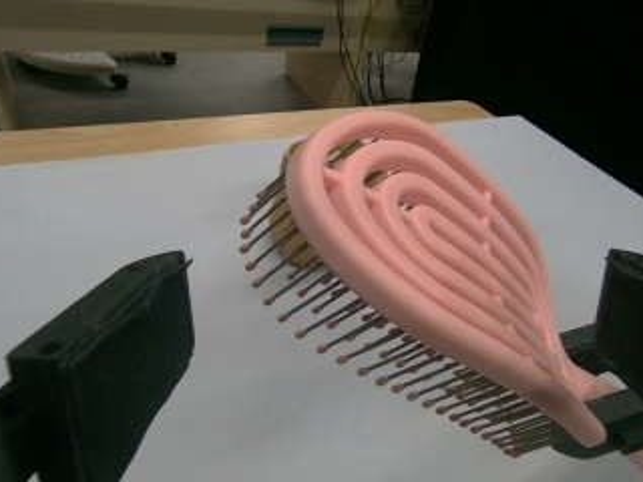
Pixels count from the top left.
**Less than 0.21 m between the lens and the spot at pixel (41, 304)?**
No

**The spot at pixel (220, 177) or the spot at pixel (288, 83), which one's closer?**
The spot at pixel (220, 177)

**camera to the spot at pixel (191, 35) distance pls**
1.392 m

**If you stretched a string from the spot at pixel (41, 304) straight to the spot at pixel (240, 264), how long would it be?**
0.128 m

**Estimate the distance from the camera to the spot at pixel (240, 264).**
0.335 m

